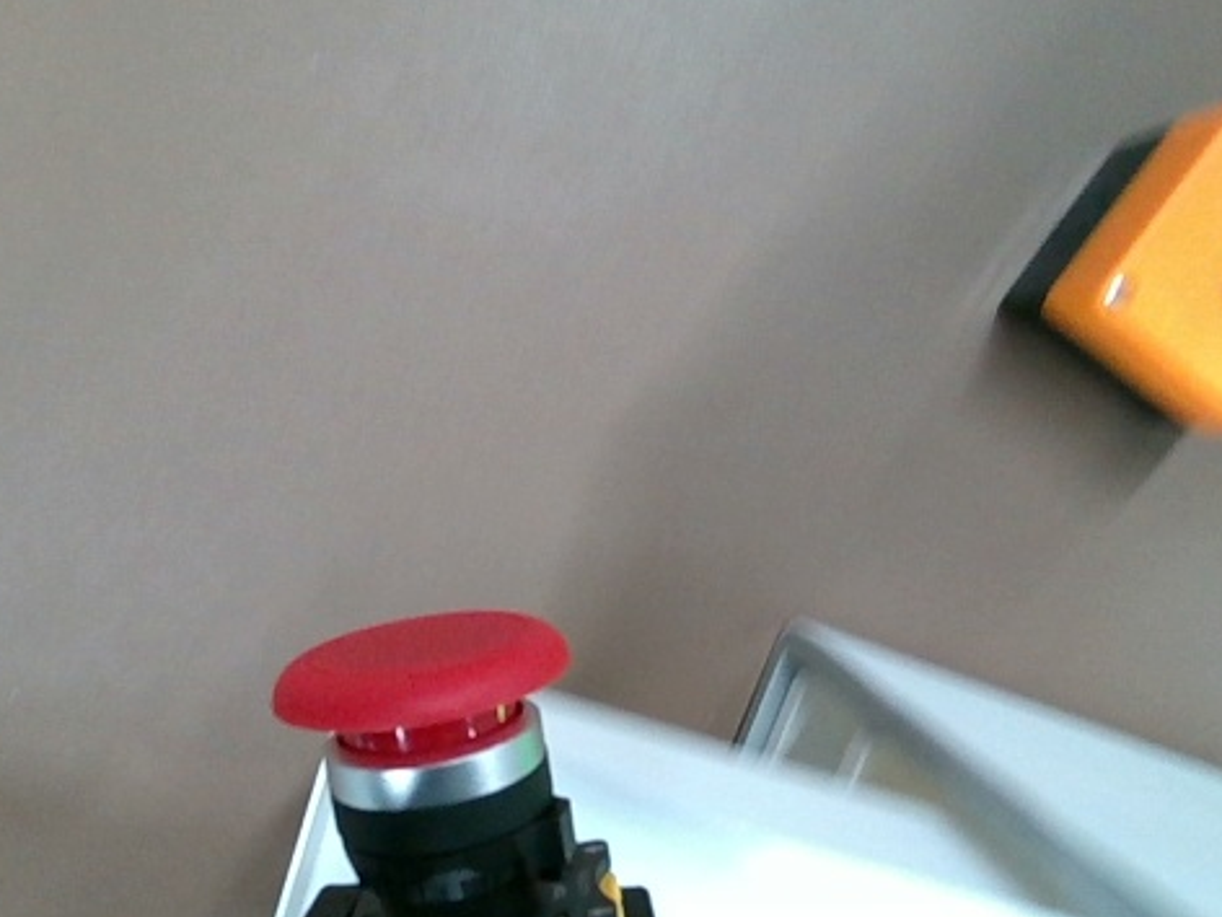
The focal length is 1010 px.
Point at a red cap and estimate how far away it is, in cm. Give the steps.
Location: (425, 674)
Opposite edges: (276, 711), (563, 635)
Apparent size = sqrt((563 - 276)^2 + (711 - 635)^2) = 297 px
Real size: about 4.1 cm
Depth = focal length * real size / apparent size = 1010 * 4.1 / 297 = 13.9 cm
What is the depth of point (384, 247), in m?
0.354
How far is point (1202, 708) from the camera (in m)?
0.401
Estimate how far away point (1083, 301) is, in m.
0.316
